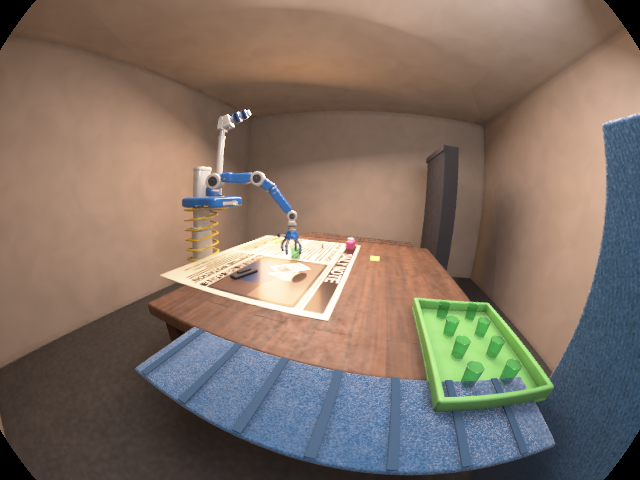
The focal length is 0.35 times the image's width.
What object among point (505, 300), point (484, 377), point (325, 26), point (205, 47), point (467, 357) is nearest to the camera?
point (484, 377)

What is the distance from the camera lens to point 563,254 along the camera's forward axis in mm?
1142

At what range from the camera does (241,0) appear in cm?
88.2

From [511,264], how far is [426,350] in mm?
2543

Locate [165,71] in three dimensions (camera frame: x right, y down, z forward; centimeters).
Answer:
(-180.9, -197.3, 164.7)

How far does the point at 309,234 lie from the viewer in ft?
8.690

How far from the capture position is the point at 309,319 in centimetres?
84.3

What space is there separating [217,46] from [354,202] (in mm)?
2995

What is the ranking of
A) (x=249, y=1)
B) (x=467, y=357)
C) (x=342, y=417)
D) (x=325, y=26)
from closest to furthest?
(x=342, y=417), (x=467, y=357), (x=249, y=1), (x=325, y=26)

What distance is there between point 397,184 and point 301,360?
3.350 m

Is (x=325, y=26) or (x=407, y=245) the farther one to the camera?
(x=407, y=245)

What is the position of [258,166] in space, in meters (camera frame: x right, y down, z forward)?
(-1.164, -1.391, 3.984)

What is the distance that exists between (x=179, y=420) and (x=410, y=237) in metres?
3.713

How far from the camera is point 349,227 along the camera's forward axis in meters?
3.756

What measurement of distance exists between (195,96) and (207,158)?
97.7 centimetres

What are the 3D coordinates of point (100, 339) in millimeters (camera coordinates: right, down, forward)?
(-1945, 882, 1156)

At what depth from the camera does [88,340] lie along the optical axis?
107.1cm

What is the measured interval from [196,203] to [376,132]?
3.067 metres

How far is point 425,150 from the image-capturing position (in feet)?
10.440

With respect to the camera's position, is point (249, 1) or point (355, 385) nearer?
point (355, 385)

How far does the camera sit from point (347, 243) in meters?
1.961

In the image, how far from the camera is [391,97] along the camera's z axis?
263.1 cm

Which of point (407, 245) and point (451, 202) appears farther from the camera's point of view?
point (407, 245)
